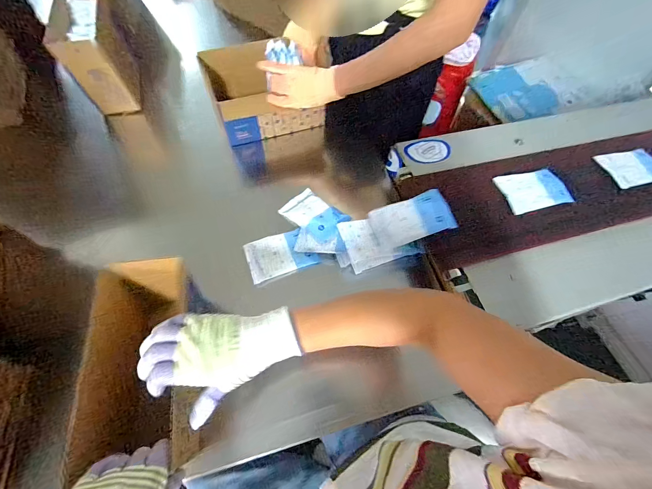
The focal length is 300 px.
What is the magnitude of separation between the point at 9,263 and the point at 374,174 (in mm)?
843

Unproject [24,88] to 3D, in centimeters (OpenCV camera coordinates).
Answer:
(-75.5, -39.1, 75.3)

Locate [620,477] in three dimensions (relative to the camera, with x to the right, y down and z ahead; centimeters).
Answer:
(16.2, 12.8, 16.4)

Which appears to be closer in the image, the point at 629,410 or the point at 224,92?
the point at 629,410

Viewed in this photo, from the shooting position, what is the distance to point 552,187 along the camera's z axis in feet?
1.923

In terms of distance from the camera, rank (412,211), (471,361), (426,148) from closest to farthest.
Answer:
(471,361)
(412,211)
(426,148)

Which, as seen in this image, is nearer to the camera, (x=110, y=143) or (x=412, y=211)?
(x=412, y=211)

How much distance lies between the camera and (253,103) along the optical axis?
2.115 feet

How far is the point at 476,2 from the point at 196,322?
569 millimetres

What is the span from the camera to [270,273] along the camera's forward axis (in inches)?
22.00

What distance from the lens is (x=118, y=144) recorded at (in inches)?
29.95

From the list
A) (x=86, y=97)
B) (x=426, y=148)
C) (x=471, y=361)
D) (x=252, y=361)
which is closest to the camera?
(x=471, y=361)

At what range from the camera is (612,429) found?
17.4cm

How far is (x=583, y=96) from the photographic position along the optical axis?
101.0 cm

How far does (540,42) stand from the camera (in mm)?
1143

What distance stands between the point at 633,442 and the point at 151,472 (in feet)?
1.232

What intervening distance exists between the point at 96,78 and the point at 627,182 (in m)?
1.149

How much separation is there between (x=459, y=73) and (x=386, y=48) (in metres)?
0.974

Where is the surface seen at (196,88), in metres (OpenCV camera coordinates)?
(-0.349, -0.421, 0.809)

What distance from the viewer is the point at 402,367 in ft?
2.078

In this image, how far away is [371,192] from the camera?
92.0 cm

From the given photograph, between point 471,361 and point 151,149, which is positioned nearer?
point 471,361

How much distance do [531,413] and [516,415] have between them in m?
0.012
